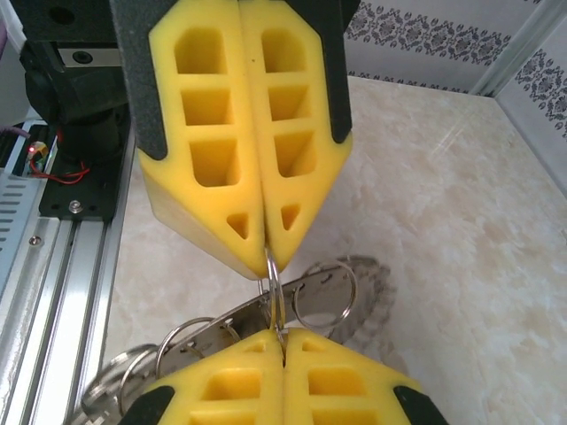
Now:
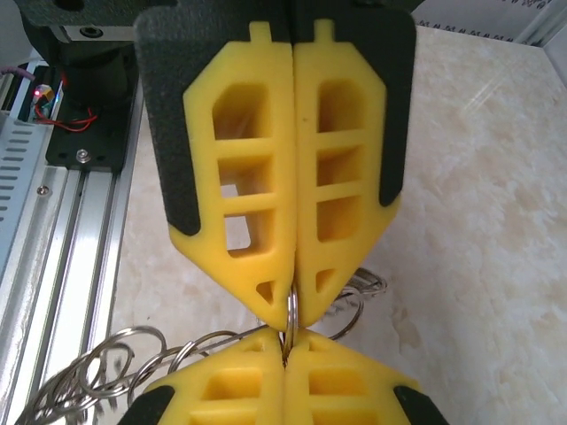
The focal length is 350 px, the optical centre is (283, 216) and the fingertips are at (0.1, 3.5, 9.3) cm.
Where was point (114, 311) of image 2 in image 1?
[105, 357]
